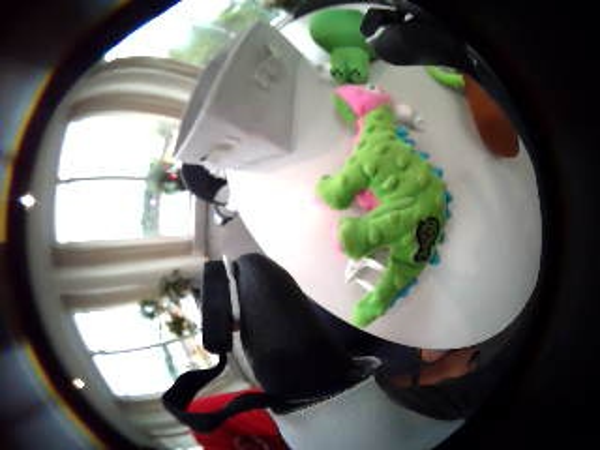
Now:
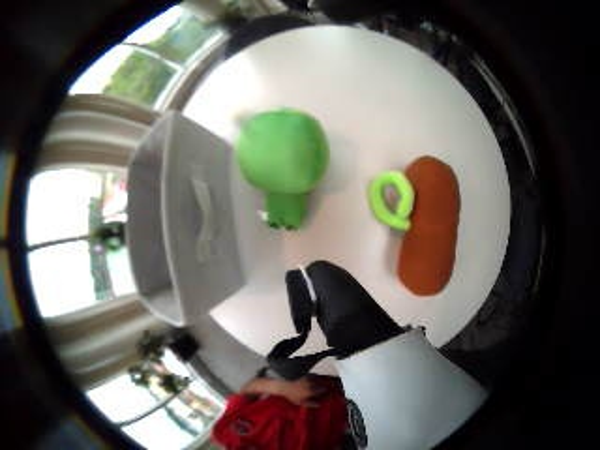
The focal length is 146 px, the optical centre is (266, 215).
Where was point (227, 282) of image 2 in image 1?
[269, 121]
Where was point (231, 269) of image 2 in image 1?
[278, 117]
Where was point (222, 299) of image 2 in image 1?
[256, 127]
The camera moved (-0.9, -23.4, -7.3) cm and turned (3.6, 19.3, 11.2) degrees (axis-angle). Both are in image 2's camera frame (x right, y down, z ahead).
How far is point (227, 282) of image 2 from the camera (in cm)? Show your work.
Same point in image 1: (269, 121)
Lens distortion: too large to triangulate
Depth ≈ 24.7 cm
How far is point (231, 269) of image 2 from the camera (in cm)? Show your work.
Same point in image 1: (278, 117)
Lens distortion: too large to triangulate
Depth ≈ 26.5 cm
